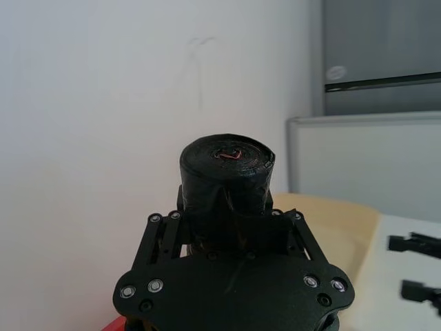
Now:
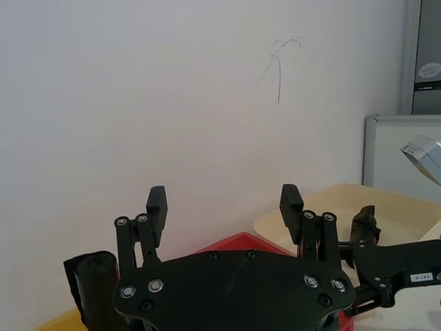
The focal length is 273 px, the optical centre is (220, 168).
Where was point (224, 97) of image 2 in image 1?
[135, 107]
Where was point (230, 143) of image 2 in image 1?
[148, 163]
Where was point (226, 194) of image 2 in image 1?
hidden
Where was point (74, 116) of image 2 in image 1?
out of view
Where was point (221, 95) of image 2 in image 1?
[131, 105]
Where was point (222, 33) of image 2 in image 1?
[125, 25]
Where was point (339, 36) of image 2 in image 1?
[257, 36]
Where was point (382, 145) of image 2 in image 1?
[305, 146]
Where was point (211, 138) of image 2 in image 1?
[122, 161]
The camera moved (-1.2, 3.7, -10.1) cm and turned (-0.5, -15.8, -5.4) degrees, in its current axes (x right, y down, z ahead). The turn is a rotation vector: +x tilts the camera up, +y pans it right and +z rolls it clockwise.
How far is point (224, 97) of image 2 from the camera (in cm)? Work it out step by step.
Match in image 1: (135, 107)
Lens distortion: small
Corrected for the turn = (135, 107) rotated by (0.5, 15.8, 5.4) degrees = (219, 103)
Shift in y = 103 - 97 = 6 px, too small to triangulate
Estimated depth ≈ 56.2 cm
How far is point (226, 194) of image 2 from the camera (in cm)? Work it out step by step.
Match in image 1: hidden, so can't triangulate
Estimated depth ≈ 59.9 cm
